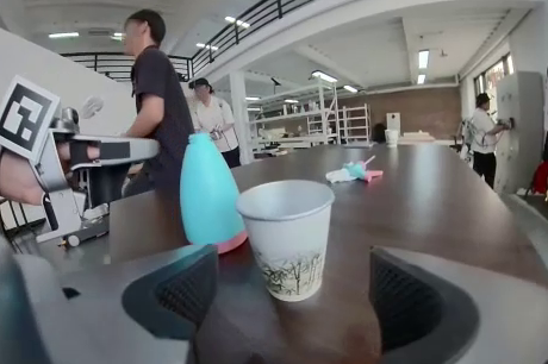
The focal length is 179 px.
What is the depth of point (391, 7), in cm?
166.3
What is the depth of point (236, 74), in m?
3.599
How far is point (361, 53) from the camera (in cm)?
350.3
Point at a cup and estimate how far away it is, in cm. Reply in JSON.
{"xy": [286, 237], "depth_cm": 11.1}
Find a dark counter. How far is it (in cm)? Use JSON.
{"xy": [431, 199], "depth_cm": 27.1}
